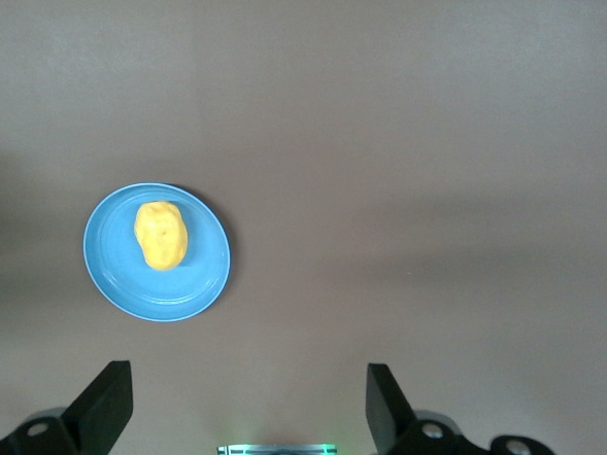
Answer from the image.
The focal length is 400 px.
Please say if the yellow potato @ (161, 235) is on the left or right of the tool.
left
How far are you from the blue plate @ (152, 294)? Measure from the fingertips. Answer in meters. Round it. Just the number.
0.44
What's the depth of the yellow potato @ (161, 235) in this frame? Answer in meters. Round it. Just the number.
0.49
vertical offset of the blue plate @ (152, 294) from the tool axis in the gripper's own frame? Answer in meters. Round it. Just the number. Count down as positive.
0.08
